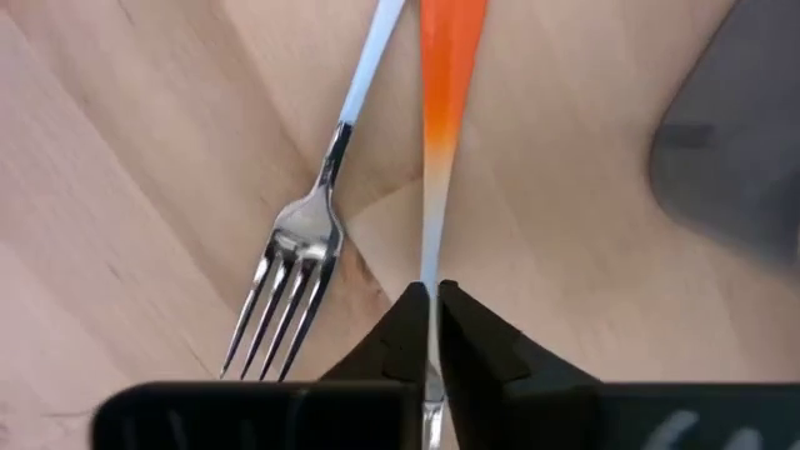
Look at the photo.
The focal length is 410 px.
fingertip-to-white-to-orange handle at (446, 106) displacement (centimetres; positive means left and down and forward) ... +0, -5, +1
